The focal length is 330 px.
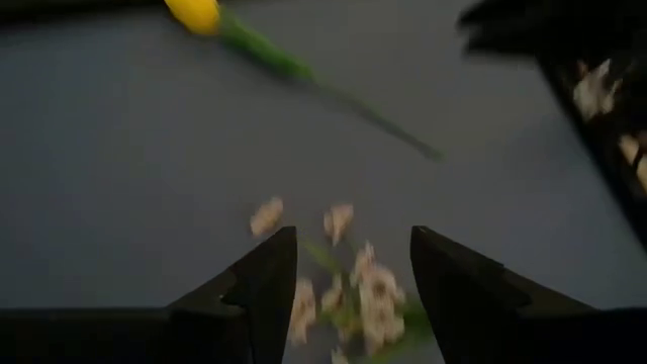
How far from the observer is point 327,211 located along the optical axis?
29.9 centimetres

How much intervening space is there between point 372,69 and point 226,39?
162 mm

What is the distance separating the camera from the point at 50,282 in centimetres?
19.9

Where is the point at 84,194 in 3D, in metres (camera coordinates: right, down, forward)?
(-0.163, 0.006, 0.218)

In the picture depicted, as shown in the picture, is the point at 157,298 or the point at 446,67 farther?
the point at 446,67

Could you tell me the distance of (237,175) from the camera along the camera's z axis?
0.885 ft

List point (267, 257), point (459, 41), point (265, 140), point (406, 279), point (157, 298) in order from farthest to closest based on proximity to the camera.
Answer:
1. point (459, 41)
2. point (406, 279)
3. point (265, 140)
4. point (157, 298)
5. point (267, 257)

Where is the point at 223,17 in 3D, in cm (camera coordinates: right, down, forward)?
(-9.2, -15.1, 29.3)

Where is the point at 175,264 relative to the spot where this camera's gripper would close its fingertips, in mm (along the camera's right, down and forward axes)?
(-117, 38, 123)

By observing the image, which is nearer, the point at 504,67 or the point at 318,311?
the point at 318,311

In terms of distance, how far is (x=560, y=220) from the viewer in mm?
470

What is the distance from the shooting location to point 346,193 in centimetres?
31.4

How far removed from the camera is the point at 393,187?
0.342 metres

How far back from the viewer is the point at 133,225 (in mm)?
227

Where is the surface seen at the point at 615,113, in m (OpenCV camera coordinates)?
(0.479, -0.118, 0.535)

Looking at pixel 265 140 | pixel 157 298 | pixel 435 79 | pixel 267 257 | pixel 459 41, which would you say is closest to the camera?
pixel 267 257

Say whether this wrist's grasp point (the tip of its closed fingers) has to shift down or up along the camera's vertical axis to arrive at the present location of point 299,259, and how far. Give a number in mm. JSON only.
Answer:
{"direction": "down", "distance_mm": 43}

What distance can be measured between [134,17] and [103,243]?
0.182 meters

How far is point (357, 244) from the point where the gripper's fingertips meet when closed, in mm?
199

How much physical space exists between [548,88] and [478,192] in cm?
29.7

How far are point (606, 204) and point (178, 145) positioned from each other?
653 millimetres

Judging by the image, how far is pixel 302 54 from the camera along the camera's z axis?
13.14 inches

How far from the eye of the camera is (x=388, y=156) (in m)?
0.351

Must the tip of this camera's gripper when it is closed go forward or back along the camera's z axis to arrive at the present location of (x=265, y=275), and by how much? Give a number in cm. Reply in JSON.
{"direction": "back", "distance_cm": 4.0}

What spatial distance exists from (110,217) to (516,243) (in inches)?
17.11

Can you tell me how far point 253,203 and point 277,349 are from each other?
19.4cm
